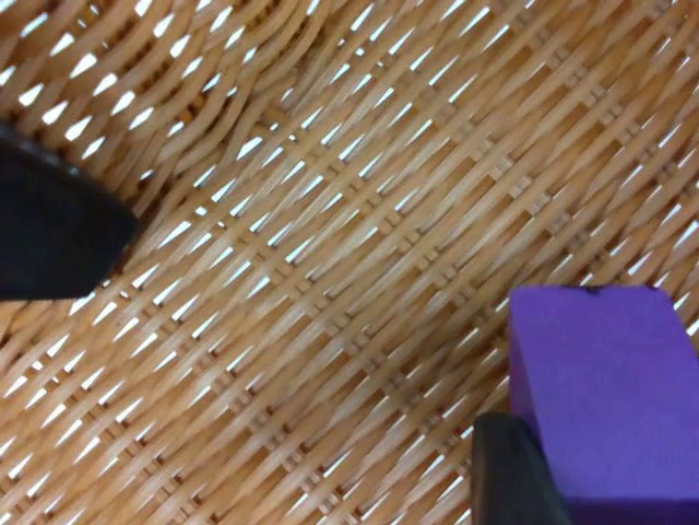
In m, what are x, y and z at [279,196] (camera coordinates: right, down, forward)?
(-0.014, -0.018, 0.139)

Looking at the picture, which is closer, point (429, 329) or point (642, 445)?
point (642, 445)

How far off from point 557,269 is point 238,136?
0.071 meters

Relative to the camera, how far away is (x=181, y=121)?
0.135 meters

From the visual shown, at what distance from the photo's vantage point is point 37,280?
122 mm

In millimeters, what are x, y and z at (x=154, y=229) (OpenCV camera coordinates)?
(-41, -11, 141)

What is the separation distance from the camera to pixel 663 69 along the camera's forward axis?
0.444 ft

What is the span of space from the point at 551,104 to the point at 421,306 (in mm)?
49

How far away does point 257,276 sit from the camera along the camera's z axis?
0.139 m

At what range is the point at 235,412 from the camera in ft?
0.454

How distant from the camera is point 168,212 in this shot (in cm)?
14.1

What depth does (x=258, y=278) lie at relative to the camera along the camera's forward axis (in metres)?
0.139

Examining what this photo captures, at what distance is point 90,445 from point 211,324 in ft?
0.118

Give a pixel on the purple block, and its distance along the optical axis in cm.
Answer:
(600, 404), 10.5 cm

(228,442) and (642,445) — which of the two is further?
(228,442)

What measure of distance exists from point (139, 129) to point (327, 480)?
8.0cm

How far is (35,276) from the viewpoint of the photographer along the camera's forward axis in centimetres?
12.1
